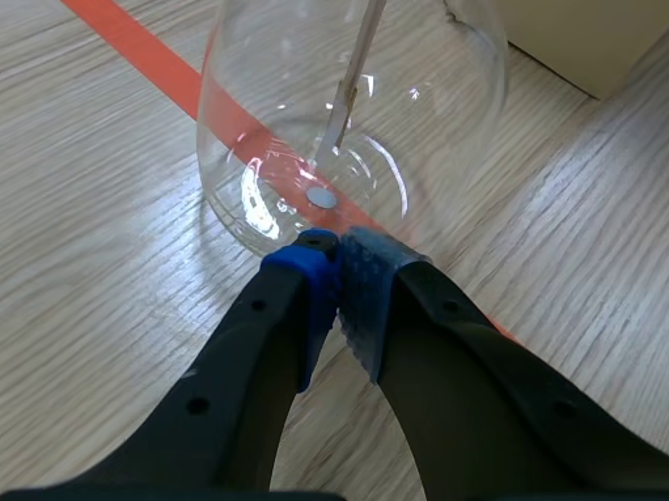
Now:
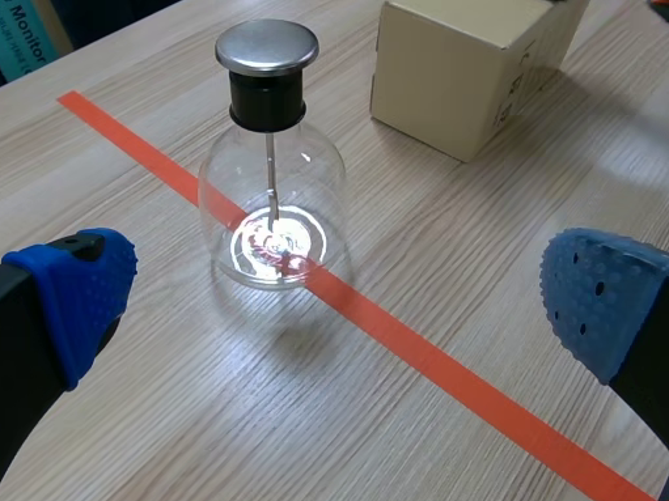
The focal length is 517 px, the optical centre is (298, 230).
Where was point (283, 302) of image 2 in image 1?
hidden
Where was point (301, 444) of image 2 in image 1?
out of view
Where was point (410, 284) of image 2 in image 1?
[542, 284]
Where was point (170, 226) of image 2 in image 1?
[128, 131]
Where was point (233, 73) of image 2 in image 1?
out of view
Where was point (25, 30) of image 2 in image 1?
out of view
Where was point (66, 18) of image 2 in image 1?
out of view
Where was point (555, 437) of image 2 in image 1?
out of view
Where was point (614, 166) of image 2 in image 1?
out of view
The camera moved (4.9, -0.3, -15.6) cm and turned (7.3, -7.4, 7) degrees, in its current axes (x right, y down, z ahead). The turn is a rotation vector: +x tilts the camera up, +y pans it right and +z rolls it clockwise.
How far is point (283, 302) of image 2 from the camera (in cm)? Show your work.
Same point in image 1: hidden, so can't triangulate
Depth ≈ 33.0 cm
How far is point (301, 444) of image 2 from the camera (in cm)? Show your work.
Same point in image 1: out of view, so can't triangulate
Depth ≈ 27.4 cm
